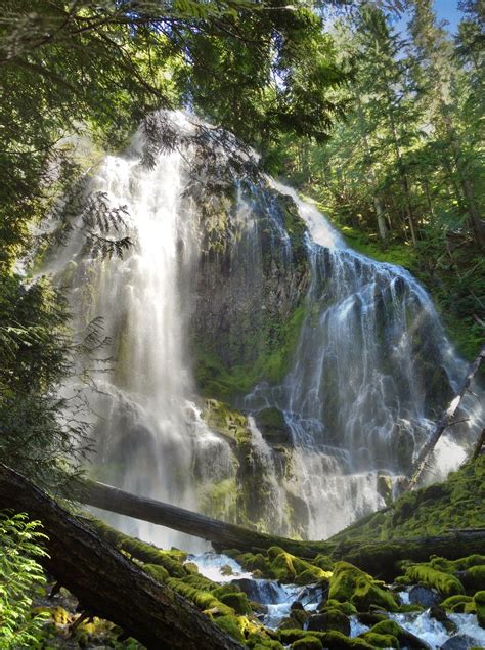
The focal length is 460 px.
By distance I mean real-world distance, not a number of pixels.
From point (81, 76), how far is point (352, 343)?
14.6m

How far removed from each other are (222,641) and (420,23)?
2694 cm

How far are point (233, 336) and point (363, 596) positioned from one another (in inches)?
627

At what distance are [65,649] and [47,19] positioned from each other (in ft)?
12.4

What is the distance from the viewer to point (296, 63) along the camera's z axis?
15.5 feet

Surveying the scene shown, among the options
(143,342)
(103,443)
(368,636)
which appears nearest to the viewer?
(368,636)

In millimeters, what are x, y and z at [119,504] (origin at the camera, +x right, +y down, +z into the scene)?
(-2008, 2917, 7520)

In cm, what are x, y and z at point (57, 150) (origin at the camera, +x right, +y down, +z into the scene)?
(-249, -234, 621)

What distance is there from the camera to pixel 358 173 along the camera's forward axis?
23266 millimetres

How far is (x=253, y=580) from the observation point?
18.6 feet

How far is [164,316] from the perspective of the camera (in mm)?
18781

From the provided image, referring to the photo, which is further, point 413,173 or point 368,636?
point 413,173

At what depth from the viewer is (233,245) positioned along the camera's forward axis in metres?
21.3

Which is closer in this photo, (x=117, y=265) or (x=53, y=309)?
(x=53, y=309)

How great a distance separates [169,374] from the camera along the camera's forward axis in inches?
693

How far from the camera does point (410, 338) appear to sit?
57.6 ft

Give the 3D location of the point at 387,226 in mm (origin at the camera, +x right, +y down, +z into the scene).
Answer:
(7905, -5363, 25203)

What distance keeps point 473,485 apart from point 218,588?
499 cm

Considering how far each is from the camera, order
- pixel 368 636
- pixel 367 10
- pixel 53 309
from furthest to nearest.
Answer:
pixel 53 309, pixel 367 10, pixel 368 636

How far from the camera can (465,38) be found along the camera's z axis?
16.7 metres

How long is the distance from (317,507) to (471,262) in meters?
12.6

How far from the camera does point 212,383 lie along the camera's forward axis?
18047 mm

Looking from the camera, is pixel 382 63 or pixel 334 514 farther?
pixel 382 63
